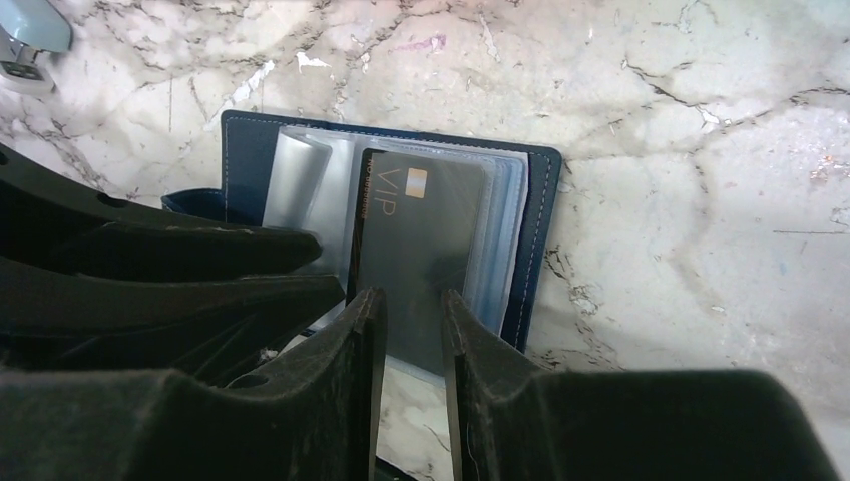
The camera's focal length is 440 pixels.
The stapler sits 11.5 inches from the gripper's fingertips.
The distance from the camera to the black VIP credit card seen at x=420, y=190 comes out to 7.1 inches.
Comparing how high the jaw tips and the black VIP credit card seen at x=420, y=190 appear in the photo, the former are lower.
